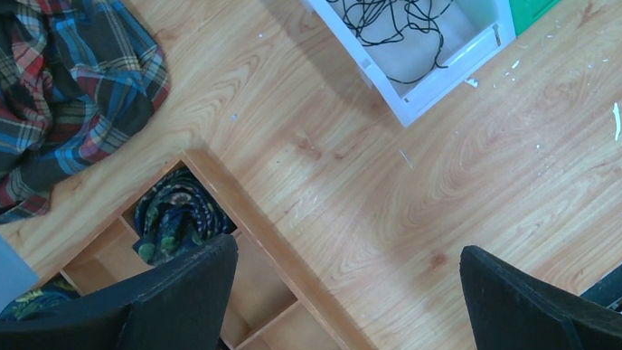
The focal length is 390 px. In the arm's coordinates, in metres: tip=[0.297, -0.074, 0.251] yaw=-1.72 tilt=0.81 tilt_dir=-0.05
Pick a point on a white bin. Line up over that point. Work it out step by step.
White bin: at (475, 21)
Going straight down, the gripper lands at: (376, 201)
Error right in the image ≈ 0.086 m
Error up in the image ≈ 0.165 m
Image right, in the arm's axes = (cos(yaw), sin(yaw)) = (cos(-1.72), sin(-1.72)) = (-0.149, -0.989)
Image up, in the arm's axes = (-sin(yaw), cos(yaw)) = (0.989, -0.149)
Move = error right * image right + error up * image up = 0.086 * (-0.149, -0.989) + 0.165 * (0.989, -0.149) = (0.150, -0.110) m
Goal = tip + move = (0.297, -0.074) + (0.150, -0.110) = (0.447, -0.184) m
Distance to move = sqrt(0.150^2 + (-0.110)^2) = 0.186 m
Lined up to begin with (within 0.02 m)? 0.186 >= 0.02, so no
